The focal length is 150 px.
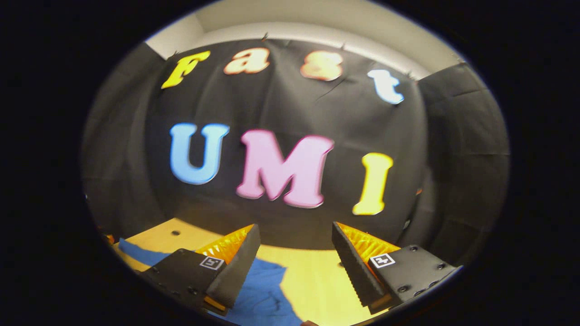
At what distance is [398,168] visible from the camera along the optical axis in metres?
0.601

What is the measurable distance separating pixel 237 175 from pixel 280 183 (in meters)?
0.188

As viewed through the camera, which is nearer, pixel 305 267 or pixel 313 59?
pixel 305 267

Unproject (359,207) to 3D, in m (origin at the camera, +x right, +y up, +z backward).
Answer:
(0.312, -0.214, -0.589)

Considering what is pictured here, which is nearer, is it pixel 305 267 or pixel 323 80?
pixel 305 267

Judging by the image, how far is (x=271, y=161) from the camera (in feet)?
1.879

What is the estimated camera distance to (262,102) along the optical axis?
22.68 inches

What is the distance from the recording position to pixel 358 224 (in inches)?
23.55

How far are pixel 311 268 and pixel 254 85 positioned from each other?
101.0 cm

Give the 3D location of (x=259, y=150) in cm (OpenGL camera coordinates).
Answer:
(-12.9, 7.6, -57.4)

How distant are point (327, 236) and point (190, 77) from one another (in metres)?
1.264

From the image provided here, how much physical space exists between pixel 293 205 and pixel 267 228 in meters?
0.193

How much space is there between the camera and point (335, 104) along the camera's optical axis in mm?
587

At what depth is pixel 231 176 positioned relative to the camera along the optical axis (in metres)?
0.585

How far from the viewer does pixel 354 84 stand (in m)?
0.597

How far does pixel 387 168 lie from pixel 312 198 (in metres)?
0.406

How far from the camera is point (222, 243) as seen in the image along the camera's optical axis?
9.4 centimetres

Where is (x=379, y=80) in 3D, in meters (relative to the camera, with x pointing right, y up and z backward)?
(0.535, 0.594, -0.610)

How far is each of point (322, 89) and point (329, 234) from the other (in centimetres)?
79.1

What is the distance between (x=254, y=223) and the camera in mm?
614
